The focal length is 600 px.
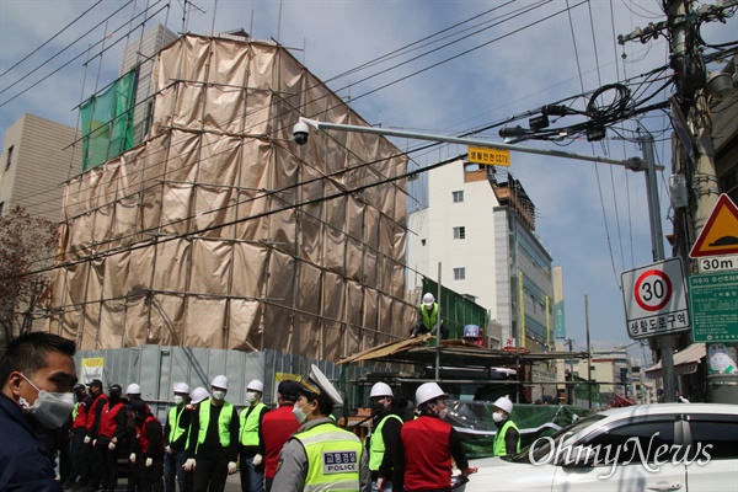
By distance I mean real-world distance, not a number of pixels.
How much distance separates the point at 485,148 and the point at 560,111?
175 centimetres

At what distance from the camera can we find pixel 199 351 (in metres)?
16.2

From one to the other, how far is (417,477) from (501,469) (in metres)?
0.82

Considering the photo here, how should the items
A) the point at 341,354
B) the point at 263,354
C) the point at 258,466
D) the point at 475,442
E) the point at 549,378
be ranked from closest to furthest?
the point at 258,466
the point at 475,442
the point at 263,354
the point at 341,354
the point at 549,378

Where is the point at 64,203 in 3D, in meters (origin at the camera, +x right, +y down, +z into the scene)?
(-11.77, -1.64, 23.12)

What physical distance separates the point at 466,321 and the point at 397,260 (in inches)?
227

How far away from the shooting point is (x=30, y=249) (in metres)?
23.4

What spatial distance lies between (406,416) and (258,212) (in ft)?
36.2

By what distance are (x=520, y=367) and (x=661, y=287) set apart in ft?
29.2

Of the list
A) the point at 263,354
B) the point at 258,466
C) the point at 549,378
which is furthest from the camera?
the point at 549,378

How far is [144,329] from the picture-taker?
17078mm

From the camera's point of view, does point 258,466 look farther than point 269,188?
No

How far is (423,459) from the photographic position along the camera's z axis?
544 centimetres

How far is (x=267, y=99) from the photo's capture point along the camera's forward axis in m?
18.5

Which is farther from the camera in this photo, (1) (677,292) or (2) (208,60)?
(2) (208,60)

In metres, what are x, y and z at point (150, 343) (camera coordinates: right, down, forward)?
(-6.10, 2.73, 16.72)

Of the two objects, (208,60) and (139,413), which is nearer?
(139,413)

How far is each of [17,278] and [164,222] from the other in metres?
8.69

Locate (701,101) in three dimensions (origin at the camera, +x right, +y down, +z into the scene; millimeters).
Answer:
(4880, -2120, 8773)

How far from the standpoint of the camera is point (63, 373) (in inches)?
104

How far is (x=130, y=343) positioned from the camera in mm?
17312

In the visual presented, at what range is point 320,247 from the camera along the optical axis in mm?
20219

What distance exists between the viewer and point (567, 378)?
41.1 metres
